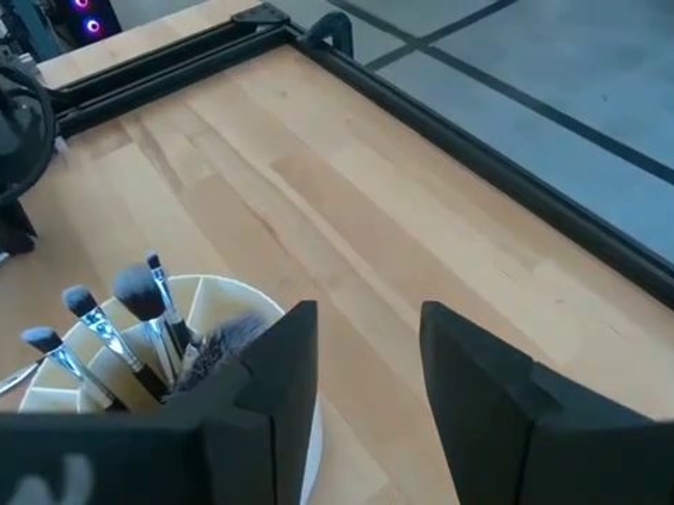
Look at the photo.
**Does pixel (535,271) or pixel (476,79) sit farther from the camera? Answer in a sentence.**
I'd go with pixel (476,79).

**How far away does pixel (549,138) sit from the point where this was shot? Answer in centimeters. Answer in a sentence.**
I'd say 176.2 cm.

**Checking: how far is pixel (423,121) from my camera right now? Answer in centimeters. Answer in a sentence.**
It's roughly 47.6 cm from the lens.

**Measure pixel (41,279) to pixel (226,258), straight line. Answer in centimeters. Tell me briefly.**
Best guess: 16.5 cm.

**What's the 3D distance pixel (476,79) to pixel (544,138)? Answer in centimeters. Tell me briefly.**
Somewhere around 45.2 cm.

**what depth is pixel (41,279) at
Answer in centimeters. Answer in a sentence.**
It's 39.3 cm away.

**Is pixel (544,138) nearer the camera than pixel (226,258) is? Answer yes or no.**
No.

